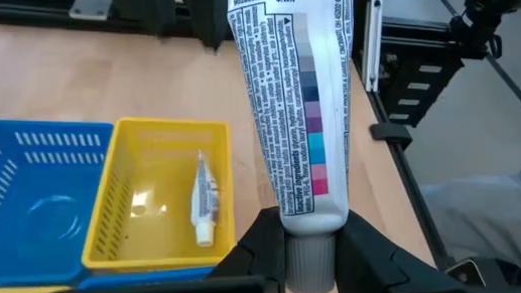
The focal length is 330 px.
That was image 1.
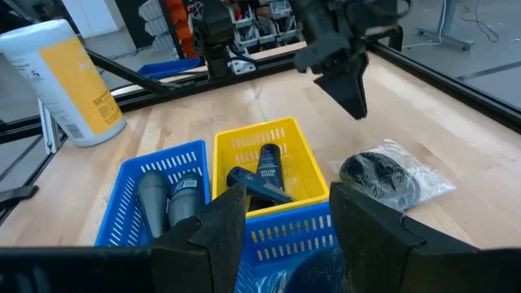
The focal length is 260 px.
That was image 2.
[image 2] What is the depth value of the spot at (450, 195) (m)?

roughly 0.282 m

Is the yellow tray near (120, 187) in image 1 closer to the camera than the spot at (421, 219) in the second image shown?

nope

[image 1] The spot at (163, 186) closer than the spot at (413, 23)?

yep

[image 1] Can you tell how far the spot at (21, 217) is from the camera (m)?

roughly 0.318 m

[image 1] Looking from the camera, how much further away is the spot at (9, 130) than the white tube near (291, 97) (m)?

roughly 0.244 m

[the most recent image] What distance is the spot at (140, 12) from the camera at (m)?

roughly 2.338 m

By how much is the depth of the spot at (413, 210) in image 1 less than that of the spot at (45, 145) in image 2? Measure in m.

0.191 m

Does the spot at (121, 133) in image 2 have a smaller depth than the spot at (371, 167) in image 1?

nope

